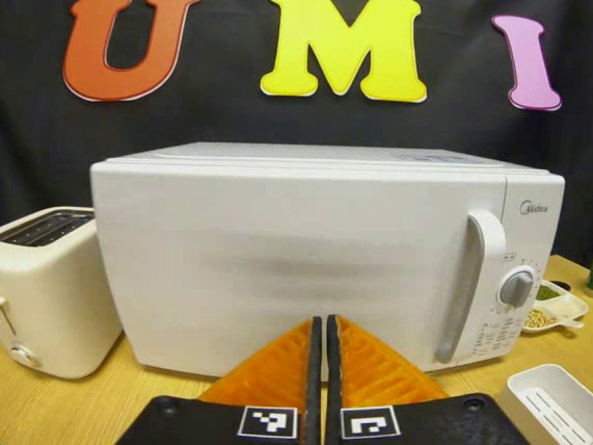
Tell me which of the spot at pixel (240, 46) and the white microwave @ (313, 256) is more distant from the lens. spot at pixel (240, 46)
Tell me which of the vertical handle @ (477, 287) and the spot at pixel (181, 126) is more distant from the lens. spot at pixel (181, 126)
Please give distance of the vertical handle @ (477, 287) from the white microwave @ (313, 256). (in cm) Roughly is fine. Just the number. 13
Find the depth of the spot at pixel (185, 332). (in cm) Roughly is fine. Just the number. 27
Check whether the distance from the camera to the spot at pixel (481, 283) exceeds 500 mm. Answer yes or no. No
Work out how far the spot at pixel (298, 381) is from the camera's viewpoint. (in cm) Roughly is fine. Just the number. 11
